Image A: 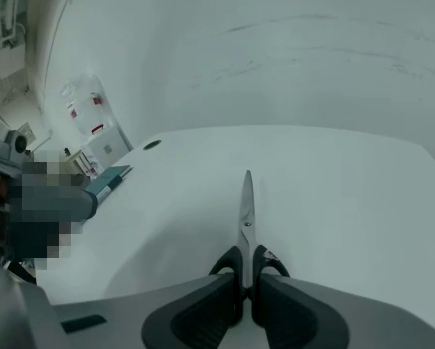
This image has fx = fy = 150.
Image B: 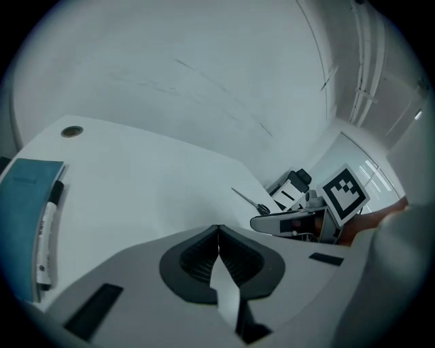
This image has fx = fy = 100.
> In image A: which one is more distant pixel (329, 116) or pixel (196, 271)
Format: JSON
{"result": "pixel (329, 116)"}
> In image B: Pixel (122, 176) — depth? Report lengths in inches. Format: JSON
{"result_in": 6.3}
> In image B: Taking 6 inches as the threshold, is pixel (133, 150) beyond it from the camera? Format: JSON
{"result": true}
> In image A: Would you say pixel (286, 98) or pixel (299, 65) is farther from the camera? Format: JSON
{"result": "pixel (286, 98)"}
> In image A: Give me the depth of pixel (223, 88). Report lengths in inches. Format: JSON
{"result_in": 23.7}
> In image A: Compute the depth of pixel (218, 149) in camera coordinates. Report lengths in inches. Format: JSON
{"result_in": 13.5}
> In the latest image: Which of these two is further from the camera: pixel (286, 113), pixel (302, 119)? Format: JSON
{"result": "pixel (302, 119)"}
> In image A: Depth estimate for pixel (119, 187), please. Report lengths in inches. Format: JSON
{"result_in": 13.6}
